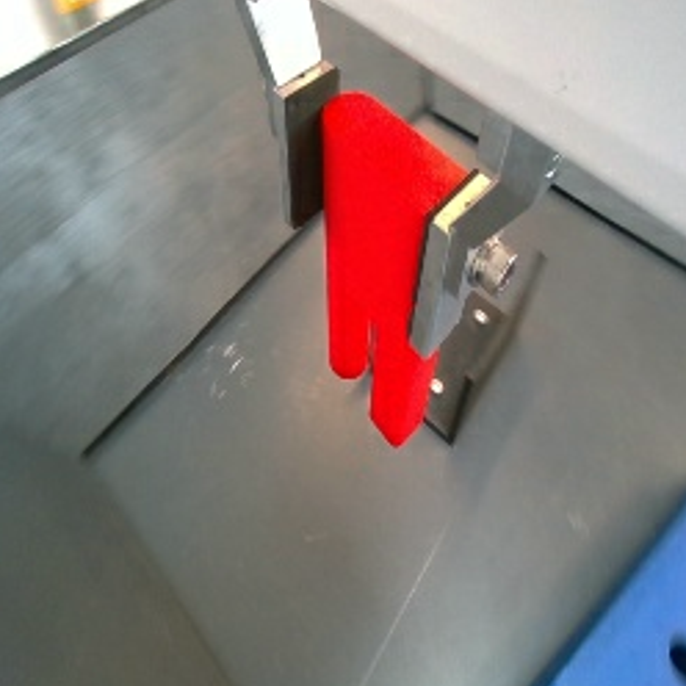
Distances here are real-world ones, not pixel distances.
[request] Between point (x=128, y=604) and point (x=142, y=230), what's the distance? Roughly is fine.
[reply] Approximately 228 millimeters.
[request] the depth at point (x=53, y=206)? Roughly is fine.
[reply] Approximately 341 millimeters.
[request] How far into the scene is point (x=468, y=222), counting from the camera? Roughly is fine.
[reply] Approximately 105 millimeters.
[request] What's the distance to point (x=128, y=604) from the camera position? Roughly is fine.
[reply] Approximately 275 millimeters.
